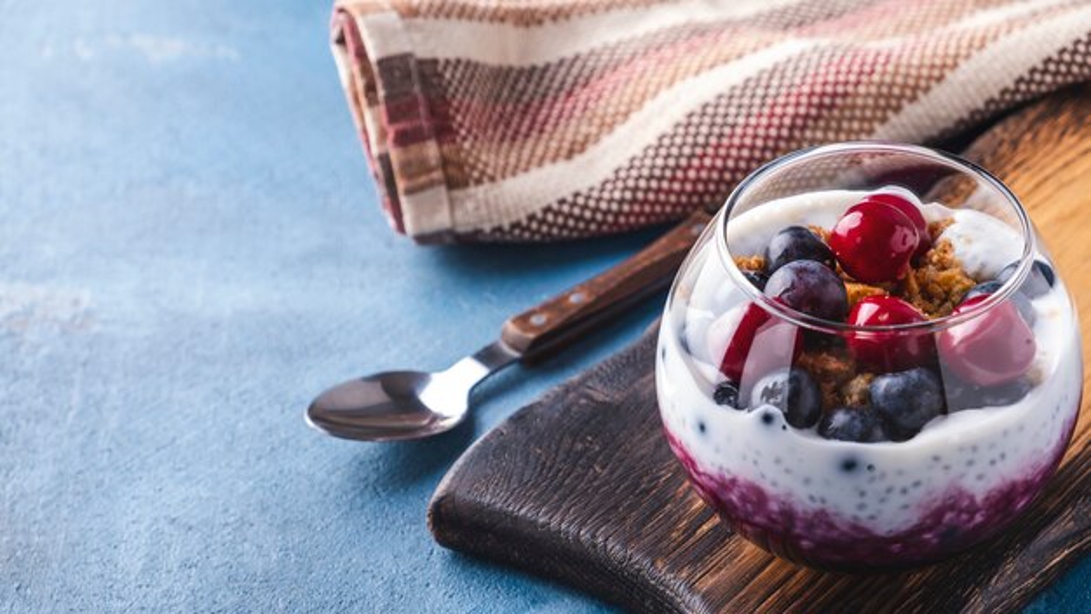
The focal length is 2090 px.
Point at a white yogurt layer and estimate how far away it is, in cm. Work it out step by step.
Pixel: (875, 466)
Edge pixels: (659, 365), (1074, 414)
Apparent span = sqrt((1074 - 659)**2 + (414 - 365)**2) = 418 px
True span ~ 7.9 cm
Depth = focal length * true span / apparent span = 2090 * 7.9 / 418 = 39.5 cm
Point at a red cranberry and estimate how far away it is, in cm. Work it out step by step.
Pixel: (989, 344)
Edge pixels: (940, 349), (1032, 339)
Apparent span = sqrt((1032 - 940)**2 + (349 - 339)**2) = 93 px
True span ~ 1.7 cm
Depth = focal length * true span / apparent span = 2090 * 1.7 / 93 = 38.2 cm
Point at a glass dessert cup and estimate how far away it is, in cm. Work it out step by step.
Pixel: (868, 360)
Edge pixels: (830, 566), (910, 147)
Apparent span = sqrt((910 - 830)**2 + (566 - 147)**2) = 427 px
True span ~ 8.1 cm
Depth = focal length * true span / apparent span = 2090 * 8.1 / 427 = 39.6 cm
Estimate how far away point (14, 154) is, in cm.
63.0
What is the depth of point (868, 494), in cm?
39.1
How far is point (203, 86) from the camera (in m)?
0.665
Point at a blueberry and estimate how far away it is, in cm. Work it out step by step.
Pixel: (809, 290)
Edge pixels: (769, 276), (847, 304)
Apparent span = sqrt((847 - 769)**2 + (304 - 276)**2) = 83 px
True span ~ 1.6 cm
Depth = focal length * true span / apparent span = 2090 * 1.6 / 83 = 40.3 cm
